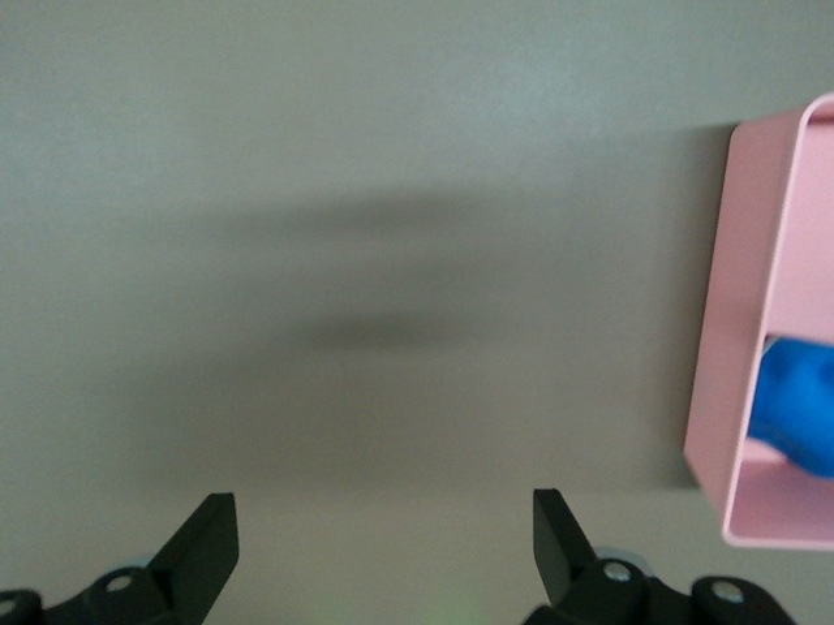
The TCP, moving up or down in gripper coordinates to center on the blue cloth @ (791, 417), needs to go 0.050 metres down.
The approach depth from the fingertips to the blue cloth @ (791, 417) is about 0.231 metres.
